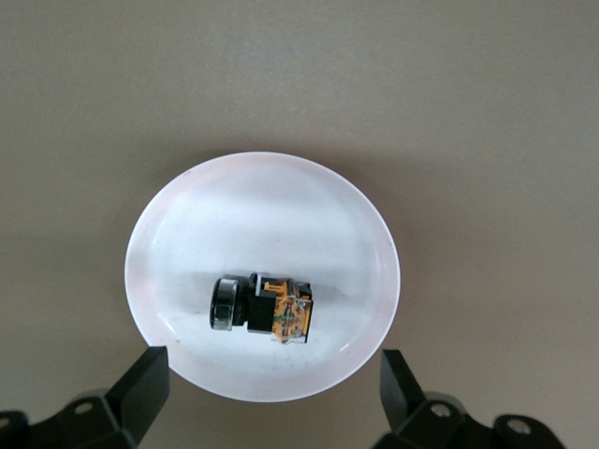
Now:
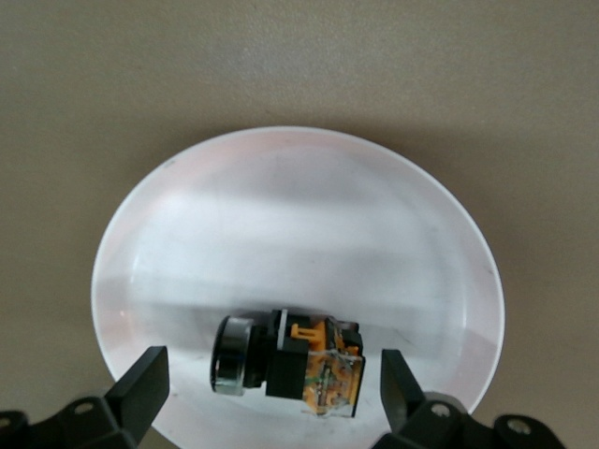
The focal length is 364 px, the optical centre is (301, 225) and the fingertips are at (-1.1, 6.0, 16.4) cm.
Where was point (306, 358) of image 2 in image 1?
[275, 302]
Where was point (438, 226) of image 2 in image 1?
[360, 217]
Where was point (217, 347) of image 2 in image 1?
[214, 297]
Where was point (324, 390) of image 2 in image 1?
[286, 324]
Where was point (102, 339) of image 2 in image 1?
[130, 296]
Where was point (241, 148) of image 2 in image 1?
[231, 164]
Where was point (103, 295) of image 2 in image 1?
[131, 265]
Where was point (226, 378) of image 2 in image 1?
[221, 318]
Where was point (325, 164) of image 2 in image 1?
[288, 175]
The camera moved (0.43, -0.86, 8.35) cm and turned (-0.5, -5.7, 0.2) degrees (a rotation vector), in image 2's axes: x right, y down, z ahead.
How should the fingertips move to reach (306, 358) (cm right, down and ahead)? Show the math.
Same point in image 1: (275, 302)
Lens distortion: small
Without the rotation = (275, 302) rotated by (0.5, 5.7, -0.2) degrees = (312, 299)
Parallax in y = 299 - 358 = -59 px
Pixels from centre = 299 - 225 = 74 px
Depth = (focal length * move down - pixels from centre * move ahead) / parallax = (364 * (-0.86) - 74 * 8.35) / (-59) = (-313.04 - 617.9) / (-59) = -930.94 / (-59) = 15.8 cm
Right of the camera = (x - centre x) * depth / focal length = (306 - 301) * 15.8 / 364 = 0.2 cm
Down from the camera = (y - centre y) * depth / focal length = (358 - 225) * 15.8 / 364 = 5.8 cm
From the fingertips = (right, down, depth) - fingertips = (0.2, 5.8, 15.8) - (-1.1, 6.0, 16.4) = (1.3, -0.2, -0.6) cm
Is that point where the fingertips would close? yes
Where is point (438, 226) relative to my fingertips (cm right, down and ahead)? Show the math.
Same point in image 1: (360, 217)
Lens distortion: small
Without the rotation = (360, 217) rotated by (0.5, 5.7, -0.2) degrees = (398, 213)
Parallax in x = 398 - 438 = -40 px
Pixels from centre = 398 - 301 = 97 px
Depth = (focal length * move right - pixels from centre * move ahead) / parallax = (364 * 0.43 - 97 * 8.35) / (-40) = (156.52 - 809.95) / (-40) = -653.43 / (-40) = 16.3 cm
Right of the camera = (x - centre x) * depth / focal length = (438 - 301) * 16.3 / 364 = 6.1 cm
Down from the camera = (y - centre y) * depth / focal length = (226 - 225) * 16.3 / 364 = 0.0 cm
From the fingertips = (right, down, depth) - fingertips = (6.1, 0.0, 16.3) - (-1.1, 6.0, 16.4) = (7.2, -6.0, -0.1) cm
Is that point where the fingertips would close? no
